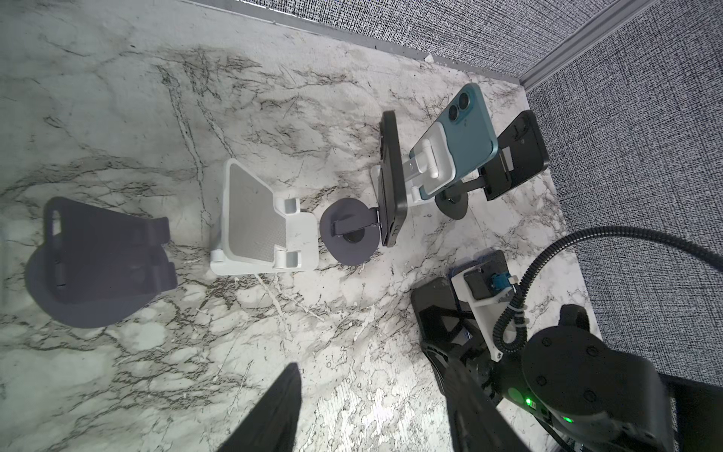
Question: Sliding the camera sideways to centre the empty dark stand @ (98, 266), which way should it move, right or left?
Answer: left

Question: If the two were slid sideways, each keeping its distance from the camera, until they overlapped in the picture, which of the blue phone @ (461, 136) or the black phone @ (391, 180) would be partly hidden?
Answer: the blue phone

